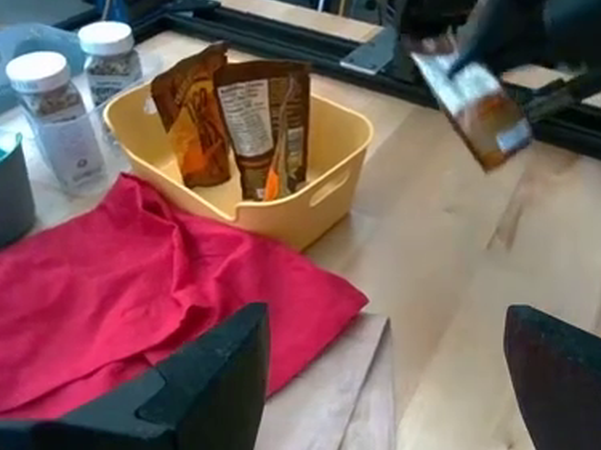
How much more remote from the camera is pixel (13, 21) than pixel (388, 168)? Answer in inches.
about 97.0 inches

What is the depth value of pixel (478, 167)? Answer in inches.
about 20.4 inches

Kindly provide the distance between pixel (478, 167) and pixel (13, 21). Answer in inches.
about 126.7 inches

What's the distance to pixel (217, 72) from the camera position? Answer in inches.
about 15.9 inches

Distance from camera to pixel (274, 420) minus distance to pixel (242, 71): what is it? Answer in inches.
about -3.5 inches

